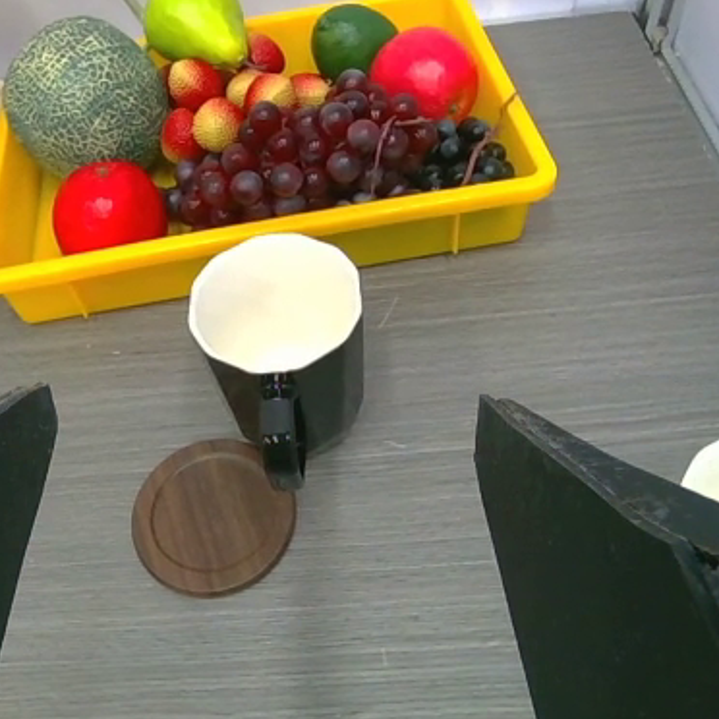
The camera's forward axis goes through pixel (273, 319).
I'm trying to figure out where the black mug is compared to the tips of the gripper fingers. Can you give me x, y, z in millimetres? The axes follow the camera: x right, y down, z forward. (5, -15, 217)
